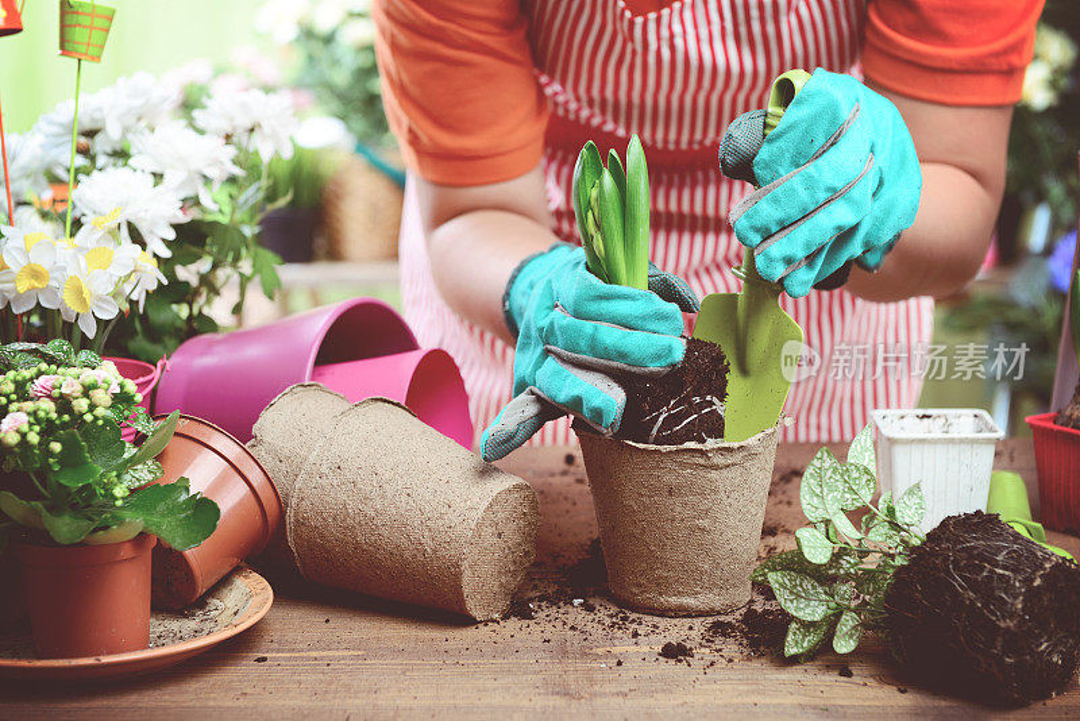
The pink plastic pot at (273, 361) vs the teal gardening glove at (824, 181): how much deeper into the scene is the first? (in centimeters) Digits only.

13.3

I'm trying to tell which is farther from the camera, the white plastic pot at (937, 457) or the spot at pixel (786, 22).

spot at pixel (786, 22)

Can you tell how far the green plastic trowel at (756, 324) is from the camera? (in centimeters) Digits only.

79.5

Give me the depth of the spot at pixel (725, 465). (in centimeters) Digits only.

75.9

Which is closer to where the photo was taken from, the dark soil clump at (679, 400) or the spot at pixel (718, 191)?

dark soil clump at (679, 400)

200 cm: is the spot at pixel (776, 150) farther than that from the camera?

no

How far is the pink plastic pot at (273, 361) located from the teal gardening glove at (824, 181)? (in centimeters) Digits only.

36.5

